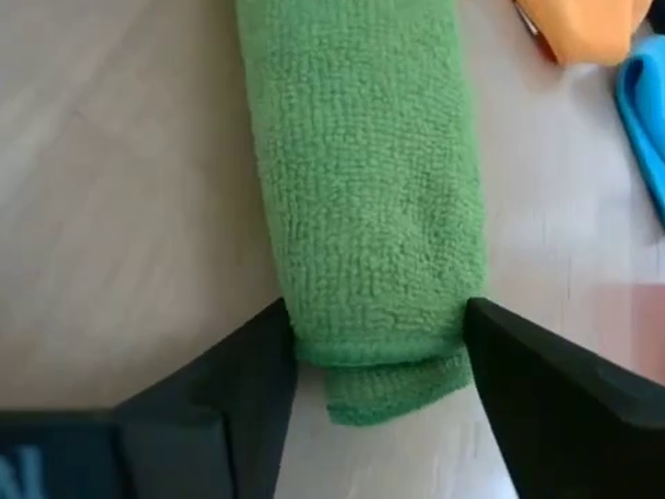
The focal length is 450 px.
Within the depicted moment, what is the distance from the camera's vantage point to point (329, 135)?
0.094 meters

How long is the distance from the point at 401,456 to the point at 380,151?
8.3cm

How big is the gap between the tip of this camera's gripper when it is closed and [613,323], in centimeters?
19.2

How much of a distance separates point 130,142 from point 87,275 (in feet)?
0.092

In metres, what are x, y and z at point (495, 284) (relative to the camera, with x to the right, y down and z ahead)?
(0.061, 0.013, 0.169)

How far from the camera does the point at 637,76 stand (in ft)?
1.031

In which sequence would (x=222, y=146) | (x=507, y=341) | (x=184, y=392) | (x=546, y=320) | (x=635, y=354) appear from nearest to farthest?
(x=184, y=392)
(x=507, y=341)
(x=222, y=146)
(x=546, y=320)
(x=635, y=354)

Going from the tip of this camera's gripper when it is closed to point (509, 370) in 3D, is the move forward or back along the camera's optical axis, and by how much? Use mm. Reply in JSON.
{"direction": "back", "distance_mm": 36}

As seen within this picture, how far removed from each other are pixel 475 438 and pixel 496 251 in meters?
0.070

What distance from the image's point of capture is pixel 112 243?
3.33 inches

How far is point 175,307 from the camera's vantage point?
3.54 inches

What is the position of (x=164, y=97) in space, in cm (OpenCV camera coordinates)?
(-3.6, -3.3, 9.6)

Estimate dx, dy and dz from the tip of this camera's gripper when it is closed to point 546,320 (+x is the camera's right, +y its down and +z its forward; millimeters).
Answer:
(81, 12, 82)

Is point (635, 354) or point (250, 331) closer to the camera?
point (250, 331)

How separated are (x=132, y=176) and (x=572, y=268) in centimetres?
20.5

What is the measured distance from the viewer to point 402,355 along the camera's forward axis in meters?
0.093

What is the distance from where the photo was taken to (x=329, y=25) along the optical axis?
0.097 meters

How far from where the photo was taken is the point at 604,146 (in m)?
0.282

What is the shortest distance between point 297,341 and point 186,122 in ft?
0.175

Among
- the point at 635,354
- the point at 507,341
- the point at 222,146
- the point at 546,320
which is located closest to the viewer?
the point at 507,341

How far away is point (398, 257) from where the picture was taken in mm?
93

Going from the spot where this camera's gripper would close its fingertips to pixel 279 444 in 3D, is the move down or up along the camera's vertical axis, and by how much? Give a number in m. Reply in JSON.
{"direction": "down", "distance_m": 0.021}

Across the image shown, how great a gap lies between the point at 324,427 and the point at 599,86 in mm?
302

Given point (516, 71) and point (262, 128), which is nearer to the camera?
point (262, 128)

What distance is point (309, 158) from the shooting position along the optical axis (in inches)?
3.68

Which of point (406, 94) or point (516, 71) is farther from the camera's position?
point (516, 71)

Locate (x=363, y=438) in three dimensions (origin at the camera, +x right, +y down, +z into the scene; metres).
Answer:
(0.008, 0.049, 0.116)
